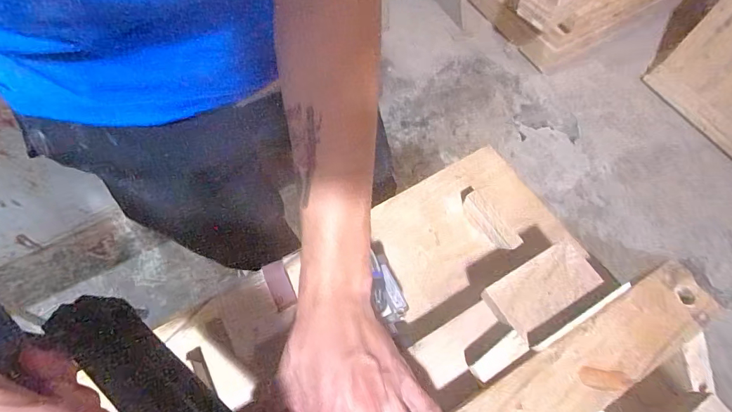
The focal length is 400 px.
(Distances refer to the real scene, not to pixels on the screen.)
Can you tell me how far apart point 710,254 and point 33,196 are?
1841 mm

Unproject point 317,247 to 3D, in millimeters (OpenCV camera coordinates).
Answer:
(-36, 31, 299)

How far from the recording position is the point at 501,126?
1.416 metres

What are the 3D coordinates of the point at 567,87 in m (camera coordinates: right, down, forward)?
(0.715, -0.421, 1.430)

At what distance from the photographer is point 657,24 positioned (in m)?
1.457

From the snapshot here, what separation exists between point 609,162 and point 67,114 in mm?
1371

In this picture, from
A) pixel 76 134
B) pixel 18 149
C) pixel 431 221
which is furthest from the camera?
pixel 18 149

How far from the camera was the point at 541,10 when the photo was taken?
115.0 cm

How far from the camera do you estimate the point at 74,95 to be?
13.29 inches

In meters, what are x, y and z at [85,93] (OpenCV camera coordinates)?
(-0.236, -0.094, 0.338)

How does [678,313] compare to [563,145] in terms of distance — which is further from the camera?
[563,145]

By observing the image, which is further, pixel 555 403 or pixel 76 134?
pixel 76 134

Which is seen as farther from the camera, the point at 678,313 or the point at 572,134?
the point at 572,134

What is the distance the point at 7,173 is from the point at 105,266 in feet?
1.213

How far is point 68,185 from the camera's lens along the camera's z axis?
115.0 cm

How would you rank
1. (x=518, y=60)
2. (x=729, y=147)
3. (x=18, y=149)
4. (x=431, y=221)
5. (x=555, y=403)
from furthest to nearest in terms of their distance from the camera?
(x=518, y=60) → (x=729, y=147) → (x=18, y=149) → (x=431, y=221) → (x=555, y=403)

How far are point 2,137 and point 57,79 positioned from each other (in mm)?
872

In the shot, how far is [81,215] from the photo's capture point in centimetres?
127.2

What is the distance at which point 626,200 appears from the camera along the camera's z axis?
120.1cm

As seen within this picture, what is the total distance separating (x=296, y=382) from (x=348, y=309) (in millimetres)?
64

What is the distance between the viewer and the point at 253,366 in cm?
40.2

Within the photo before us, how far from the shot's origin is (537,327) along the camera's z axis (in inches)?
13.40

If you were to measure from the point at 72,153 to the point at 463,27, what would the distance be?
4.894ft
